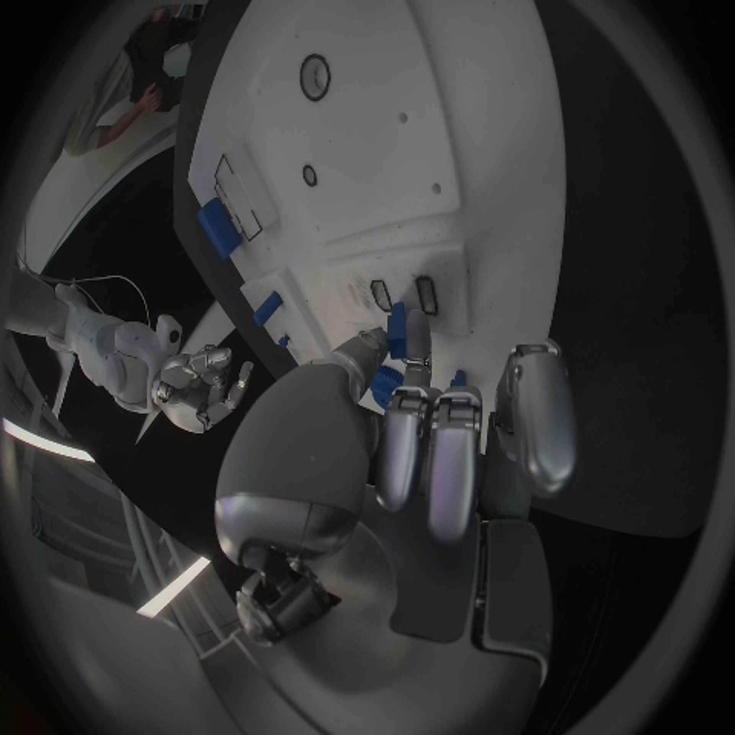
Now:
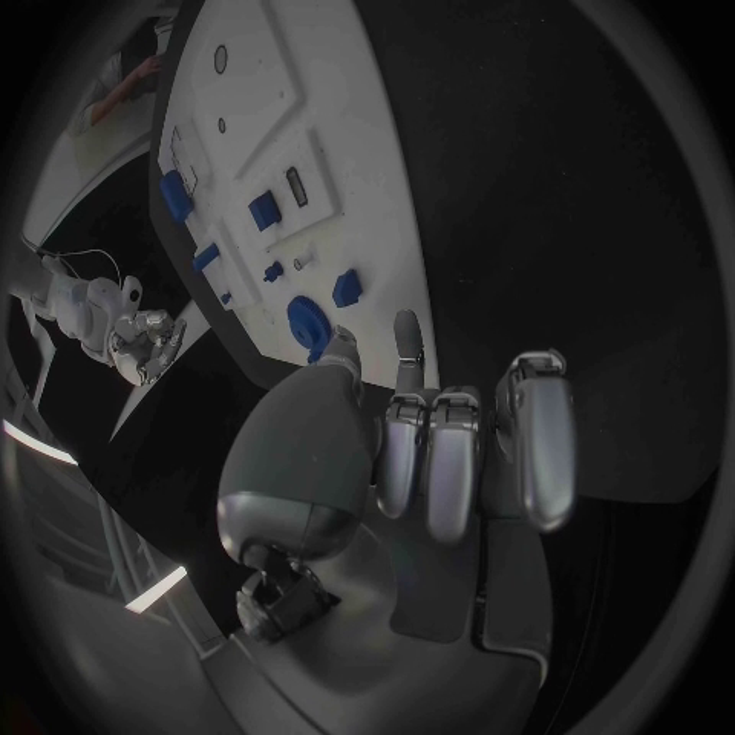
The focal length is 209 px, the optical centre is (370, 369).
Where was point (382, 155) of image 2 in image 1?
[533, 307]
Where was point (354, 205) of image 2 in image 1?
[486, 331]
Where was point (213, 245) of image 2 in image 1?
[275, 294]
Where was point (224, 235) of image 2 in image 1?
[289, 285]
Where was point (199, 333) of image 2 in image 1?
[224, 333]
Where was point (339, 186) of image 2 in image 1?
[476, 309]
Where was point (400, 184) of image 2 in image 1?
[539, 336]
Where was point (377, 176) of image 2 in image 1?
[521, 321]
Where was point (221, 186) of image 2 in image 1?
[291, 235]
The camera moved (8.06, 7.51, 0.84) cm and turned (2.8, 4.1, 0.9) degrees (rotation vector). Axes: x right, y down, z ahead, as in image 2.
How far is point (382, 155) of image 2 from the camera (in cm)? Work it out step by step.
Same point in image 1: (533, 307)
Lens distortion: too large to triangulate
Depth ≈ 9.8 cm
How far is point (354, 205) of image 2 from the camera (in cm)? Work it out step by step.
Same point in image 1: (486, 331)
Lens distortion: too large to triangulate
Depth ≈ 12.7 cm
